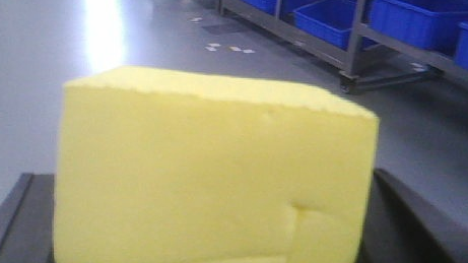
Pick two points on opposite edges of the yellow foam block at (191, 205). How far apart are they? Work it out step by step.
Real size ≈ 5.2 cm
Opposite edges: (56, 194), (362, 220)
Size in the image = sqrt((362 - 56)^2 + (220 - 194)^2) = 307 px
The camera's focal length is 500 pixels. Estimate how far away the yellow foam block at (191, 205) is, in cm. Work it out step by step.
Depth = focal length * real size / size in the image = 500 * 5.2 / 307 = 8.5 cm
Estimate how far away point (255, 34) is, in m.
3.411
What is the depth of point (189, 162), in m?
0.079
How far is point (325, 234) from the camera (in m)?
0.085
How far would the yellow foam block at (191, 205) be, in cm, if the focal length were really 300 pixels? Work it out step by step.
Depth = focal length * real size / size in the image = 300 * 5.2 / 307 = 5.1 cm
